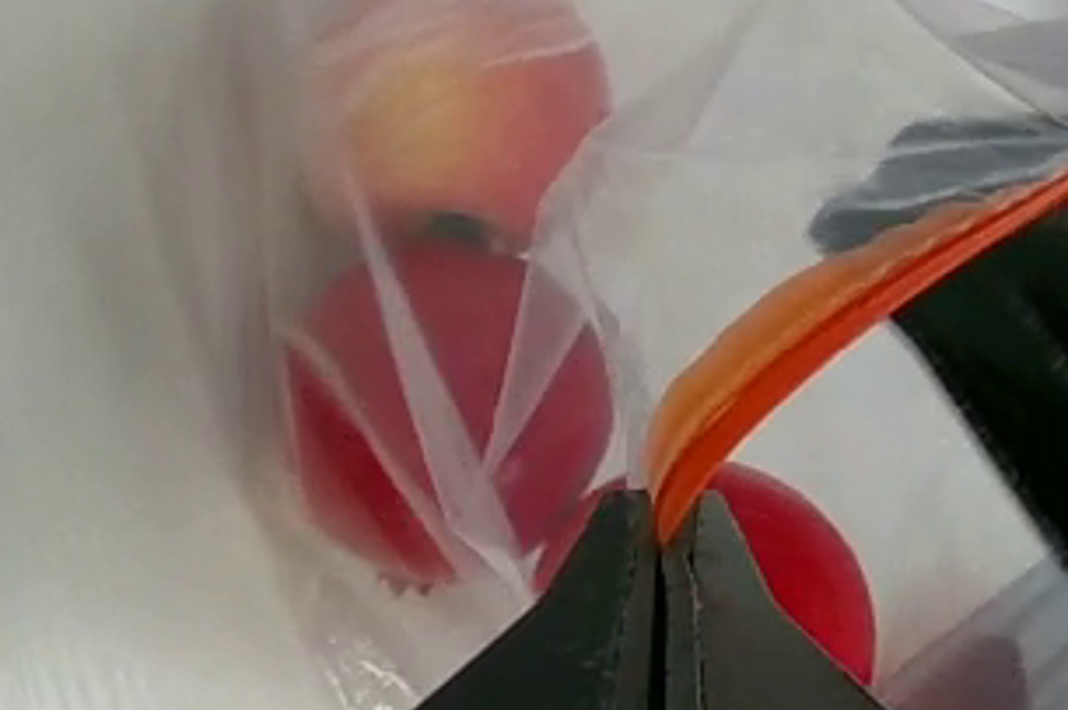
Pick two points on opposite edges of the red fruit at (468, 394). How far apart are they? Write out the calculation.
True span ≈ 7.9 cm
Edges: (294, 460), (596, 347)
Apparent span = √((596 - 294)² + (460 - 347)²) = 322 px
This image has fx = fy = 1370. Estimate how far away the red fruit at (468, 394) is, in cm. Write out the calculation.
Distance = focal length × true span / apparent span = 1370 × 7.9 / 322 = 33.6 cm
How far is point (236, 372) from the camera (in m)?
0.323
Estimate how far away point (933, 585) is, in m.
0.537
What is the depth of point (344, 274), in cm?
34.0
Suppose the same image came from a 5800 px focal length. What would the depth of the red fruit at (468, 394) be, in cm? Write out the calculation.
Distance = focal length × true span / apparent span = 5800 × 7.9 / 322 = 142.3 cm
